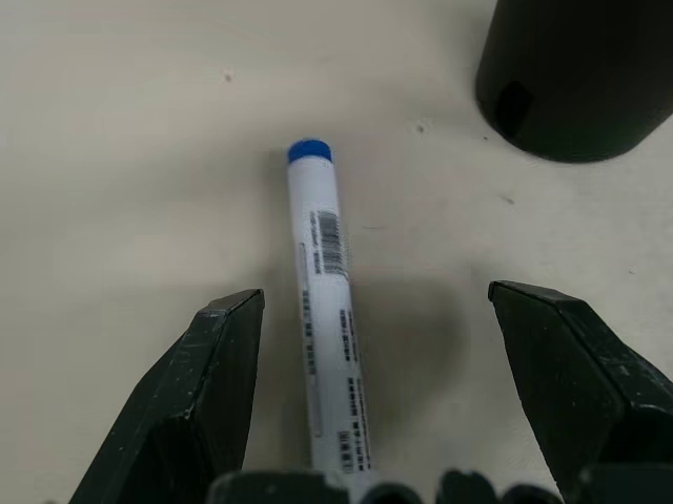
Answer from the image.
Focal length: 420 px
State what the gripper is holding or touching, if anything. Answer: The gripper doesn't appear to be holding anything, as its fingers are open.
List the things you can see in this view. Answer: I can see a white marker with a blue end, a dark cylindrical object and two black gripper fingers on a pale surface.
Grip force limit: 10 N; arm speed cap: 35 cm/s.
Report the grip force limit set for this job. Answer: The grip force limit is 10 N.
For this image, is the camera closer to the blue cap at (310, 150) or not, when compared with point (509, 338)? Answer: no
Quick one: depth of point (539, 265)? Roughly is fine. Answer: 12 centimetres
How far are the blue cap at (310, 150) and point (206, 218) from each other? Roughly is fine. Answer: 4 centimetres
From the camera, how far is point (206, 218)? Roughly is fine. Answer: 13 centimetres
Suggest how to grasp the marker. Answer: Grip gently across its barrel.
